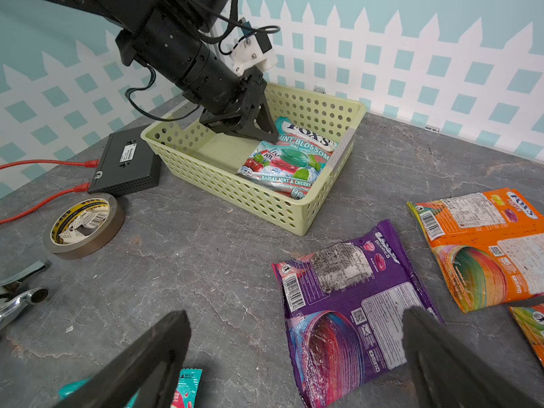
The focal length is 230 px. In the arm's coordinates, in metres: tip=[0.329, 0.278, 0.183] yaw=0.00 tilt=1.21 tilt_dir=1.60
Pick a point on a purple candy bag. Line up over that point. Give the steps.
Purple candy bag: pixel (350, 286)
Spot straight below the gripper: (307, 380)
Offset right in the picture ≈ 0.050 m
Offset up in the picture ≈ 0.075 m
Picture right, in the arm's axes = (cos(yaw), sin(yaw)) = (cos(0.00), sin(0.00)) = (1.000, 0.000)
Picture up, in the arm's axes = (-sin(yaw), cos(yaw)) = (0.000, 1.000)
Move = offset right · picture right + offset up · picture up = 0.050 · (1.000, 0.000) + 0.075 · (0.000, 1.000) = (0.050, 0.075) m
New position = tip + move = (0.329, 0.278) + (0.050, 0.075) = (0.379, 0.353) m
Length of the move = √(0.050² + 0.075²) = 0.090 m
Already lined up (within 0.02 m)? 0.090 ≥ 0.02, so no
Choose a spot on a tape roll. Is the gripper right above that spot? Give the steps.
Tape roll: pixel (96, 235)
Spot straight below the gripper: (307, 380)
Offset right in the picture ≈ -0.293 m
Offset up in the picture ≈ 0.153 m
Picture right, in the arm's axes = (cos(yaw), sin(yaw)) = (cos(0.00), sin(0.00)) = (1.000, 0.000)
Picture up, in the arm's axes = (-sin(yaw), cos(yaw)) = (0.000, 1.000)
Move = offset right · picture right + offset up · picture up = -0.293 · (1.000, 0.000) + 0.153 · (0.000, 1.000) = (-0.293, 0.153) m
New position = tip + move = (0.329, 0.278) + (-0.293, 0.153) = (0.036, 0.431) m
Length of the move = √((-0.293)² + 0.153²) = 0.331 m
Lined up (within 0.02 m)? 0.331 ≥ 0.02, so no
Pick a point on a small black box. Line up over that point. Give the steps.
Small black box: pixel (130, 165)
Spot straight below the gripper: (307, 380)
Offset right in the picture ≈ -0.304 m
Offset up in the picture ≈ 0.285 m
Picture right, in the arm's axes = (cos(yaw), sin(yaw)) = (cos(0.00), sin(0.00)) = (1.000, 0.000)
Picture up, in the arm's axes = (-sin(yaw), cos(yaw)) = (0.000, 1.000)
Move = offset right · picture right + offset up · picture up = -0.304 · (1.000, 0.000) + 0.285 · (0.000, 1.000) = (-0.304, 0.285) m
New position = tip + move = (0.329, 0.278) + (-0.304, 0.285) = (0.025, 0.563) m
Length of the move = √((-0.304)² + 0.285²) = 0.417 m
Already lined up (within 0.02 m)? 0.417 ≥ 0.02, so no
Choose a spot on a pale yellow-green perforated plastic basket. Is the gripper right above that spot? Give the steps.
Pale yellow-green perforated plastic basket: pixel (194, 142)
Spot straight below the gripper: (307, 380)
Offset right in the picture ≈ -0.203 m
Offset up in the picture ≈ 0.337 m
Picture right, in the arm's axes = (cos(yaw), sin(yaw)) = (cos(0.00), sin(0.00)) = (1.000, 0.000)
Picture up, in the arm's axes = (-sin(yaw), cos(yaw)) = (0.000, 1.000)
Move = offset right · picture right + offset up · picture up = -0.203 · (1.000, 0.000) + 0.337 · (0.000, 1.000) = (-0.203, 0.337) m
New position = tip + move = (0.329, 0.278) + (-0.203, 0.337) = (0.126, 0.615) m
Length of the move = √((-0.203)² + 0.337²) = 0.393 m
Lined up (within 0.02 m)? 0.393 ≥ 0.02, so no
